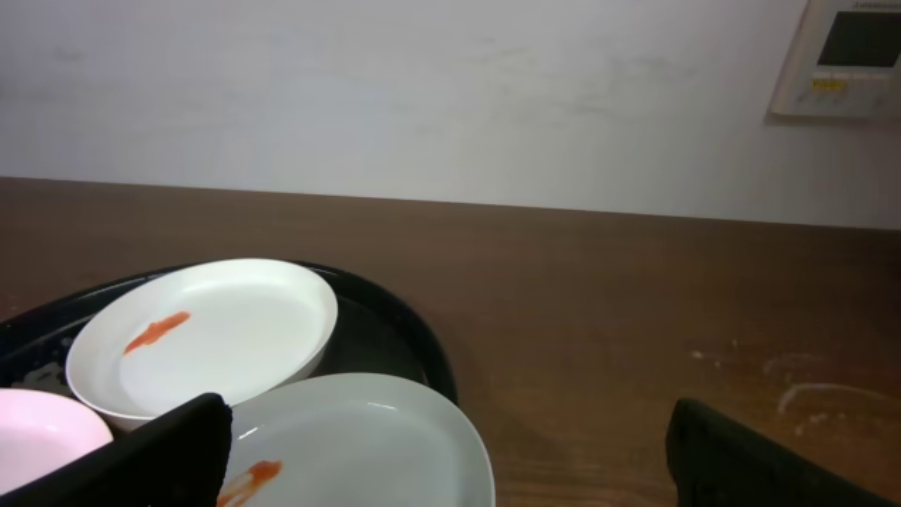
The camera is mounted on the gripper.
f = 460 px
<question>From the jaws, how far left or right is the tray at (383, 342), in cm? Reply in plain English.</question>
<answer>Measured left/right from the fingertips, the tray sits 5.2cm to the left.</answer>
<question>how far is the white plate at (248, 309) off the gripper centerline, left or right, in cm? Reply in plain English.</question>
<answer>Relative to the jaws, the side-to-side position of the white plate at (248, 309) is 17.6cm to the left.</answer>
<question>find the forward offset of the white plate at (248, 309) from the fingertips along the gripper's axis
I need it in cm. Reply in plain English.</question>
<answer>Only counting the approach direction, the white plate at (248, 309) is forward of the fingertip plane by 27.0cm.</answer>
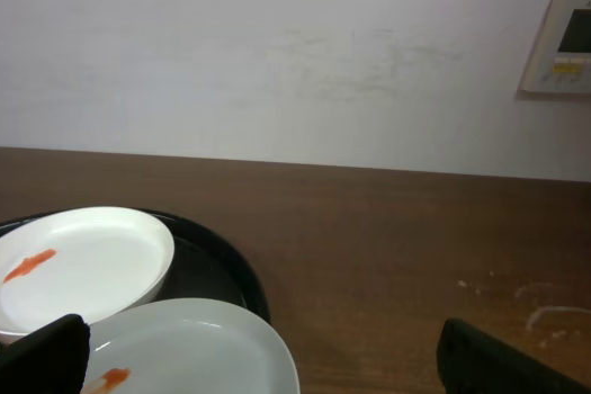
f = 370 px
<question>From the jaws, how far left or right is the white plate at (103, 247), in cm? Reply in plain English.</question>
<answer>Measured left/right from the fingertips, the white plate at (103, 247) sits 17.6cm to the left.</answer>
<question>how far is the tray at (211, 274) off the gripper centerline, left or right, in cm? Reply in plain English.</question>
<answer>Relative to the jaws, the side-to-side position of the tray is 5.2cm to the left.</answer>
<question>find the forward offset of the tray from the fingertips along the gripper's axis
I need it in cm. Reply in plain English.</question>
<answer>Only counting the approach direction, the tray is forward of the fingertip plane by 23.2cm.</answer>
